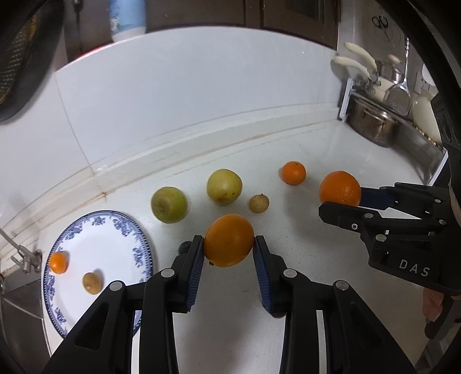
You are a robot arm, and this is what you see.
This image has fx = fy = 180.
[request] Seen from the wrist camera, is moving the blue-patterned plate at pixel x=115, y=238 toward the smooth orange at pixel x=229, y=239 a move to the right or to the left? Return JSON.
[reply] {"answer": "right"}
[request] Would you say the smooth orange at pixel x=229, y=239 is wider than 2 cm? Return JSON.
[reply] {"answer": true}
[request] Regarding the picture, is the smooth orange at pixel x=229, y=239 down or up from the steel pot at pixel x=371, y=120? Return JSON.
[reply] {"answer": "down"}
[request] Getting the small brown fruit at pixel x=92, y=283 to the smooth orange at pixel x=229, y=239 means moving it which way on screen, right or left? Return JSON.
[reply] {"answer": "right"}
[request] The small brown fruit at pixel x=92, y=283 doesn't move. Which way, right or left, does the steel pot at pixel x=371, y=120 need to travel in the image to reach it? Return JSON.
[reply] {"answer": "left"}
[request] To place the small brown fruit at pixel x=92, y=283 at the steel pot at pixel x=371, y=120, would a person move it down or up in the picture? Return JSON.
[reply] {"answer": "up"}
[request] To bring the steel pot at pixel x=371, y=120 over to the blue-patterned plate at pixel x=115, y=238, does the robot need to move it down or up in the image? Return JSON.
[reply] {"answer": "down"}
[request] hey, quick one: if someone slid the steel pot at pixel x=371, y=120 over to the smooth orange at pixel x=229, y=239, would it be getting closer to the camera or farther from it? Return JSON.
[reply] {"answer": "closer"}
